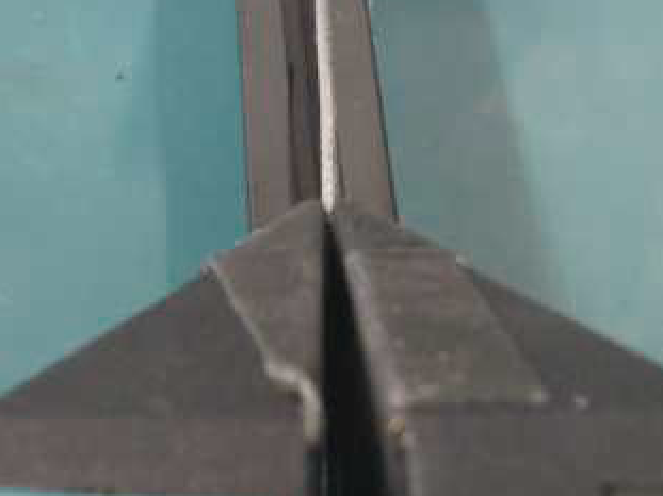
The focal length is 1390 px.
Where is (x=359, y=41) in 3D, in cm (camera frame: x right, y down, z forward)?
(0.4, -3.0, 19.9)

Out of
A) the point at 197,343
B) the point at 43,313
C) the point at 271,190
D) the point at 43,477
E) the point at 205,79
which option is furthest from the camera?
the point at 205,79

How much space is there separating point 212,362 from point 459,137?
15.0 centimetres

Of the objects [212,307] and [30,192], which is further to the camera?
[30,192]

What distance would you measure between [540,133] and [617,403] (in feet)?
0.510

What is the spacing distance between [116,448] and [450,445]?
0.065 ft

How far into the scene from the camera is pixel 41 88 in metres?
0.239

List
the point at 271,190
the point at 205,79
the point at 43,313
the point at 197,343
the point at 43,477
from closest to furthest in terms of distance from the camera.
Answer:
the point at 43,477 < the point at 197,343 < the point at 271,190 < the point at 43,313 < the point at 205,79

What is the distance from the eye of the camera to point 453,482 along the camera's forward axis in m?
0.080

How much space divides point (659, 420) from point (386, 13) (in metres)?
0.177

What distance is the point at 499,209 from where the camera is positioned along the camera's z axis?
23.0 cm

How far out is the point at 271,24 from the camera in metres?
0.201

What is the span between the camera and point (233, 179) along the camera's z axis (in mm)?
229

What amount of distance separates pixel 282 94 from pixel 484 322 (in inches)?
3.74

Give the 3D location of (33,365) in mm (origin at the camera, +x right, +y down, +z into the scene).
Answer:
(-45, 18, 208)

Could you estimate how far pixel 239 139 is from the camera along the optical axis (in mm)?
234

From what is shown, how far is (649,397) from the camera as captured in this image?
0.292 ft

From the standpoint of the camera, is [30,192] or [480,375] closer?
[480,375]

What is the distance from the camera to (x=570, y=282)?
22.2 centimetres

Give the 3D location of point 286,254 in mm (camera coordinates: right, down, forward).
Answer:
(-4, 1, 123)

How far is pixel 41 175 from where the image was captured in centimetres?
22.8

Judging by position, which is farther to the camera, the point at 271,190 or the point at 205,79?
the point at 205,79
